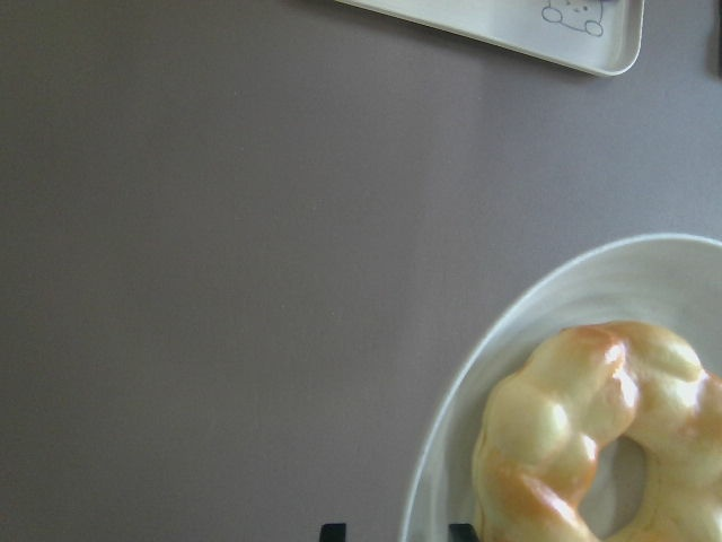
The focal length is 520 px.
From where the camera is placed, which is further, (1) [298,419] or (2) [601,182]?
(2) [601,182]

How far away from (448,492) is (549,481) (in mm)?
35

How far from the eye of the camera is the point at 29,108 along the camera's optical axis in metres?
0.30

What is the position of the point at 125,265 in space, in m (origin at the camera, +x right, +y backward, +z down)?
(-0.144, -0.320, -0.005)

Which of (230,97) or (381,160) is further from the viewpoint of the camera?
(381,160)

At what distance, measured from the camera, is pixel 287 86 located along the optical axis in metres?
0.35

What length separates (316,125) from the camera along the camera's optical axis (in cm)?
35.7

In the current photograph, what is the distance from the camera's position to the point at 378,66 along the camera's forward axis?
0.37 metres

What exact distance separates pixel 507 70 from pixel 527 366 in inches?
11.75

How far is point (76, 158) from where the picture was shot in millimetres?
312

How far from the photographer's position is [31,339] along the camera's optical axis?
305 millimetres

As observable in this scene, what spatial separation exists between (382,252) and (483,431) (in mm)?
212

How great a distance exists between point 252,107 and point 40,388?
215 mm

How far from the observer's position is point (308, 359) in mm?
355

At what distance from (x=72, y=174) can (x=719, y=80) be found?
53.2 cm

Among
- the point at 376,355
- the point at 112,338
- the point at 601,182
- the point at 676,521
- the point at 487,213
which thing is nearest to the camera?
the point at 676,521

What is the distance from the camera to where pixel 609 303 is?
0.21 m

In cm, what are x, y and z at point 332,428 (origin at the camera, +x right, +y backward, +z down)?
(-2.0, -36.0, 10.6)

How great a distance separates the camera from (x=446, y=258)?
15.24 inches

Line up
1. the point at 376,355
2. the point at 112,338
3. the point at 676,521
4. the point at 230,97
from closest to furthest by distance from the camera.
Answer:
the point at 676,521 → the point at 112,338 → the point at 230,97 → the point at 376,355

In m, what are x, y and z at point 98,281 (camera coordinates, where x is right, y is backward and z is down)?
(-0.158, -0.316, 0.005)

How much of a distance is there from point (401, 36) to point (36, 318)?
30.2 centimetres
